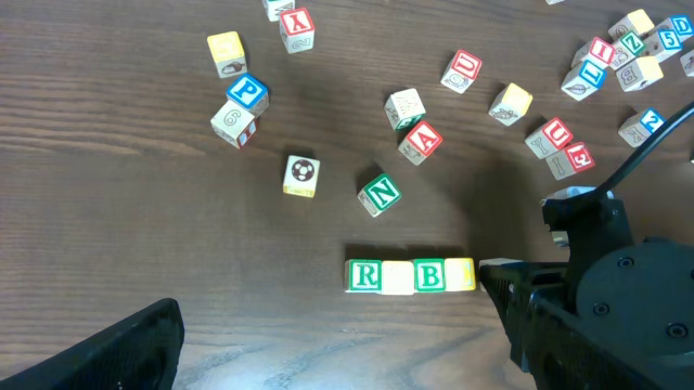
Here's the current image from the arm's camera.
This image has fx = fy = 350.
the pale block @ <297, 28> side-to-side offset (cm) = 5.4 to the left
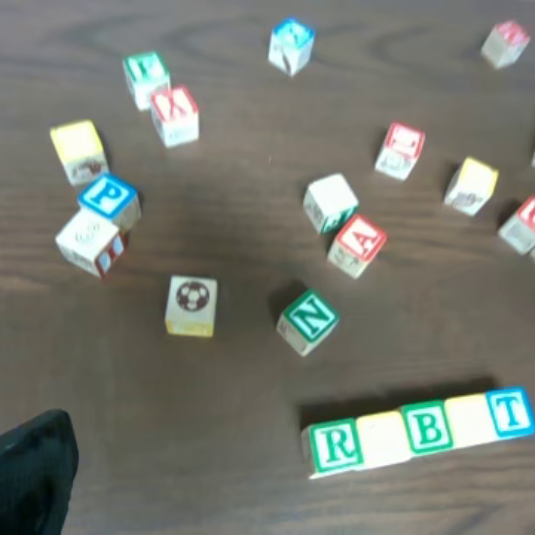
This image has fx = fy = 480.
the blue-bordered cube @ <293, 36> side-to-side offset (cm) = 1.0 to the left
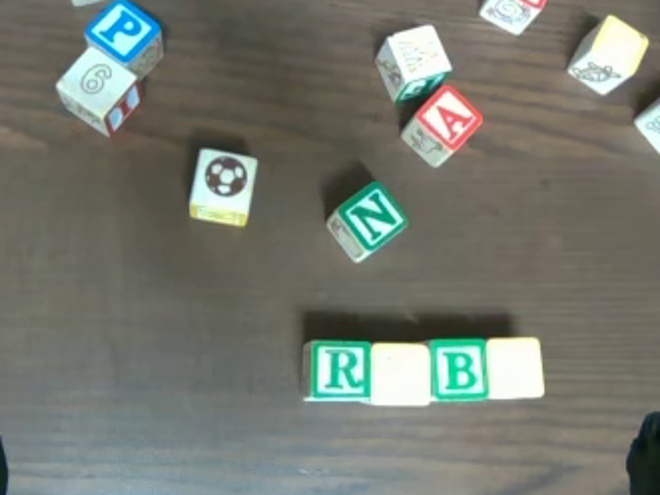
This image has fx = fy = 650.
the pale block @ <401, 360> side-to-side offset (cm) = 4.6 to the right
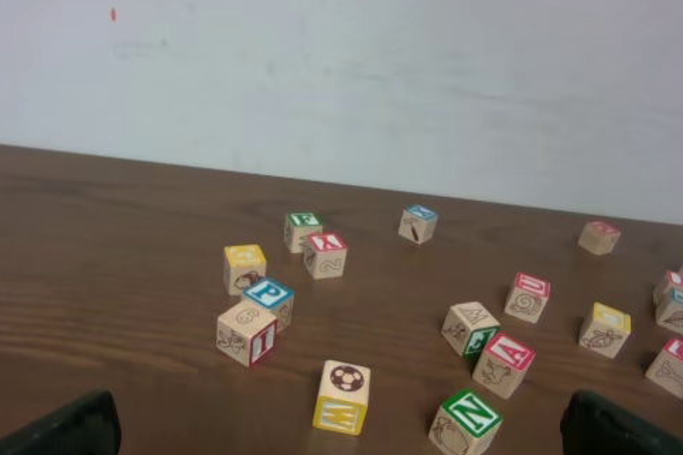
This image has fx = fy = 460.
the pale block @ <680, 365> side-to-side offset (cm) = 26.8 to the right
